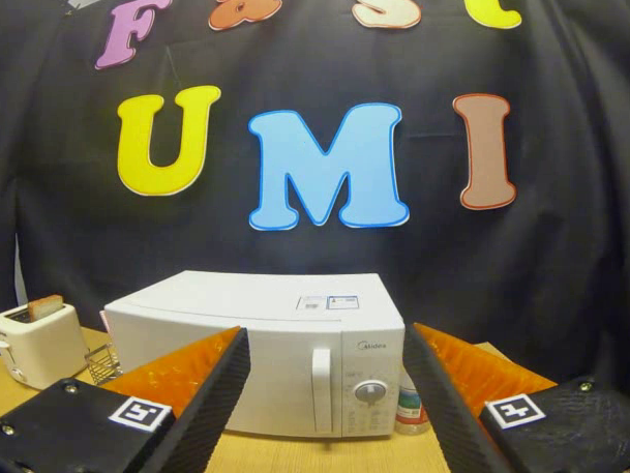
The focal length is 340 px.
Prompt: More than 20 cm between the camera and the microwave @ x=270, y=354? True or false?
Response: True

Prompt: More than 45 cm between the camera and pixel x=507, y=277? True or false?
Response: True

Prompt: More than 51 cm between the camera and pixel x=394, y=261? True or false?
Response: True

